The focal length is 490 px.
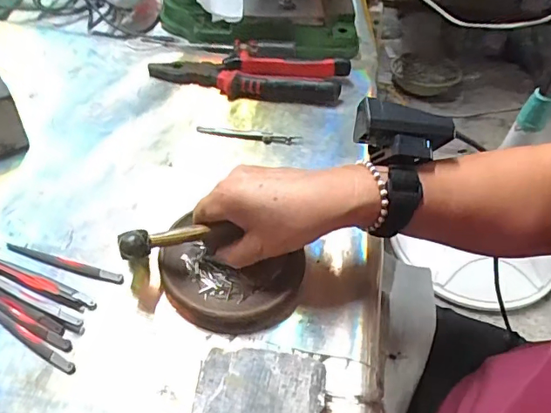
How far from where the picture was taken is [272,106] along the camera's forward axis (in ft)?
1.789

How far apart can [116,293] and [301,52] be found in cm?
39.6

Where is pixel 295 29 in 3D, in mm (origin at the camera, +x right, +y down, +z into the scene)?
(25, -222, 614)

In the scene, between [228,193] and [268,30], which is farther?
[268,30]

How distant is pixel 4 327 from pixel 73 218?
10.8cm

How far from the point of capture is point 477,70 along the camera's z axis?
1.555 meters

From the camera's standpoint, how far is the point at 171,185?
46.4 centimetres

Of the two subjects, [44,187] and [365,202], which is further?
[44,187]

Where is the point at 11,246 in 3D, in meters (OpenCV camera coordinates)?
(-0.217, 0.033, 0.405)

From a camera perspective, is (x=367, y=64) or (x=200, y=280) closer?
(x=200, y=280)

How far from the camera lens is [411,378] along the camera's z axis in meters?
0.418

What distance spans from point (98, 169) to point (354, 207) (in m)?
0.270

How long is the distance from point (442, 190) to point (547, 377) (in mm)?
147

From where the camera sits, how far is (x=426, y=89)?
1461mm

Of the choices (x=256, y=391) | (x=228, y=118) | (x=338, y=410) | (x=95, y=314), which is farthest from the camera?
(x=228, y=118)

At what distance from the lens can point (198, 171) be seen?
47.6cm

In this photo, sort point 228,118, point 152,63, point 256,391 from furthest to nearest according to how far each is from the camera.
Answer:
1. point 152,63
2. point 228,118
3. point 256,391

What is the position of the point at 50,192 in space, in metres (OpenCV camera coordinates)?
(-0.206, -0.012, 0.449)

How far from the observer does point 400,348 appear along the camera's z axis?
434 mm

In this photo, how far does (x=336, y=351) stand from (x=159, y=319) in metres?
0.138

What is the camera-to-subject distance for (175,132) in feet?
1.669

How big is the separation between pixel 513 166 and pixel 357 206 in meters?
0.129

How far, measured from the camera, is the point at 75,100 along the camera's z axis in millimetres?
538
